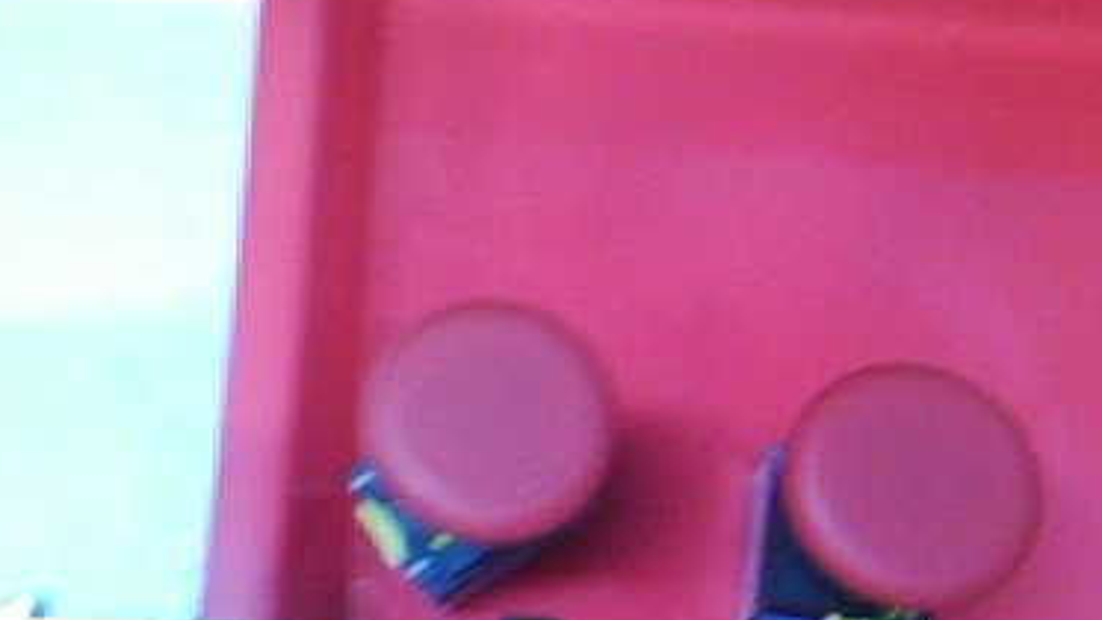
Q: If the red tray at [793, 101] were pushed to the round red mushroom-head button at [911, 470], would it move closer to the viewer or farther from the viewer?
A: closer
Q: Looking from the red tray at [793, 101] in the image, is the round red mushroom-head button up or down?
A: down
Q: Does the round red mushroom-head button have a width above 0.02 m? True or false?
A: True
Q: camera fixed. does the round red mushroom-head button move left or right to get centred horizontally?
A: left
